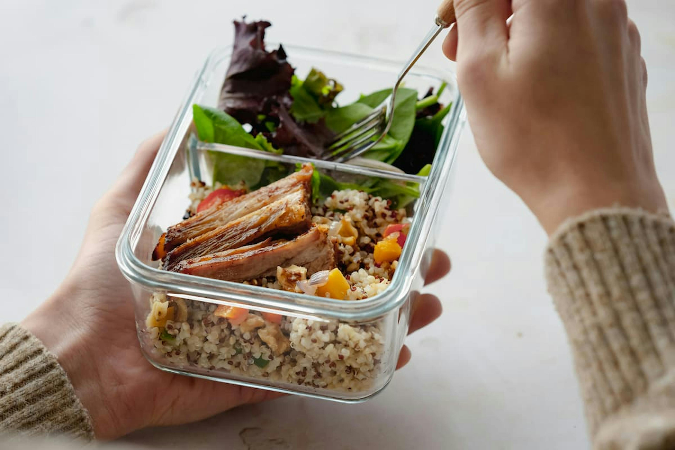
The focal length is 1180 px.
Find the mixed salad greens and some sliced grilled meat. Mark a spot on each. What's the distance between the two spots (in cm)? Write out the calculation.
Mixed salad greens: pixel (308, 119), depth ≈ 66.2 cm
Sliced grilled meat: pixel (266, 259), depth ≈ 54.0 cm
Offset across the image ≈ 7.7 cm
Depth offset = 66.2 - 54.0 = 12.2 cm
Distance = sqrt(offset across the image^2 + depth offset^2) = sqrt(7.7^2 + 12.2^2) = 14.4 cm
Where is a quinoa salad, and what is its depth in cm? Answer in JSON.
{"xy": [310, 267], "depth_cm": 55.0}
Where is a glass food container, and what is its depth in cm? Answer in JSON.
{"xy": [305, 319], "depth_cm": 52.1}
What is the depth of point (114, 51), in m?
0.842
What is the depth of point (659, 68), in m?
0.814
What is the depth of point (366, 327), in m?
0.523
